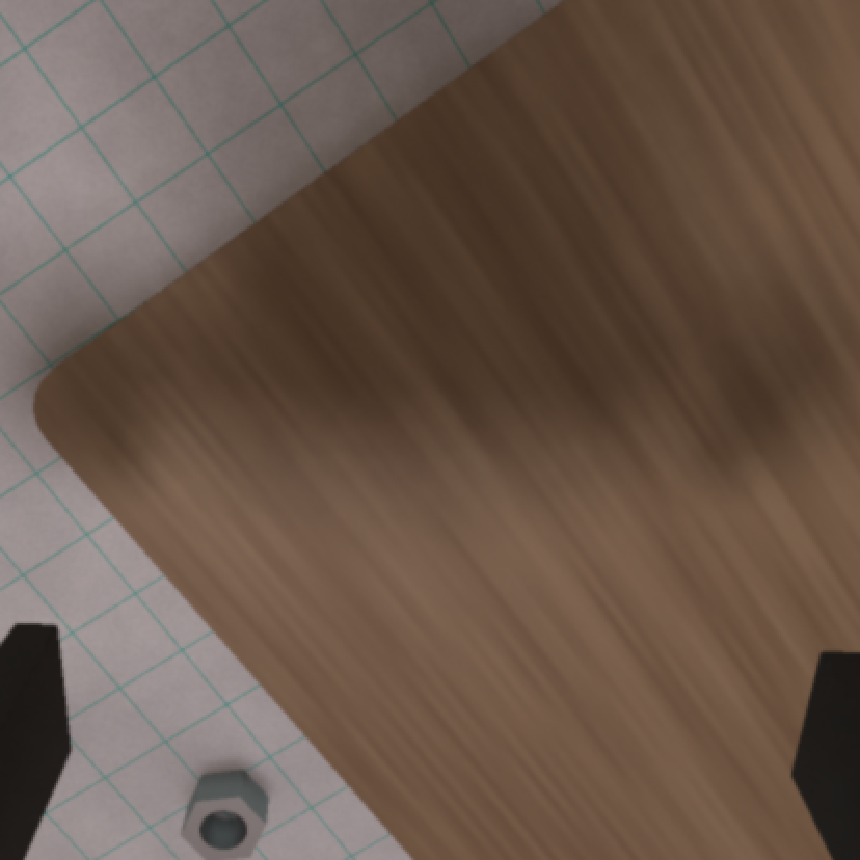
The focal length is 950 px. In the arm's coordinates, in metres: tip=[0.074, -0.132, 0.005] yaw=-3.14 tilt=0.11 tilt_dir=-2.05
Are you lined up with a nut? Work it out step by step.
Nut: at (221, 831)
Spot straight below the gripper: (408, 508)
Gap right in the image ≈ -0.038 m
Gap up in the image ≈ -0.079 m
Image right, in the arm's axes = (cos(yaw), sin(yaw)) = (cos(-3.14), sin(-3.14)) = (-1.000, -0.002)
Image up, in the arm's axes = (-sin(yaw), cos(yaw)) = (0.002, -1.000)
Move = gap right × image right + gap up × image up = -0.038 × (-1.000, -0.002) + (-0.079) × (0.002, -1.000) = (0.038, 0.079) m
New position = tip + move = (0.074, -0.132) + (0.038, 0.079) = (0.112, -0.053) m
Distance to move = √(0.038² + 0.079²) = 0.088 m
Lined up (within 0.02 m)? 0.088 ≥ 0.02, so no
